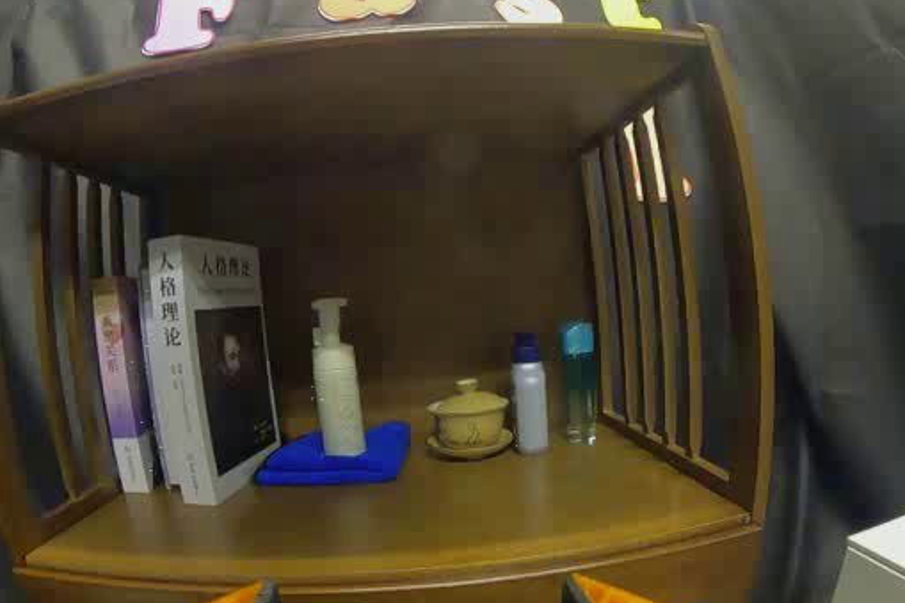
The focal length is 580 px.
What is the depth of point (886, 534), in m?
0.431
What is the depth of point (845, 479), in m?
0.905
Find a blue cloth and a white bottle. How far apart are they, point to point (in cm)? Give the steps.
Blue cloth: at (297, 466), depth ≈ 52.8 cm
White bottle: at (329, 356), depth ≈ 57.9 cm
Difference in the image plane ≈ 12.0 cm
Depth difference = 57.9 - 52.8 = 5.1 cm
Straight-line distance = √(difference in the image plane² + depth difference²) = √(12.0² + 5.1²) = 13.0 cm
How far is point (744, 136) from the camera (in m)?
0.303
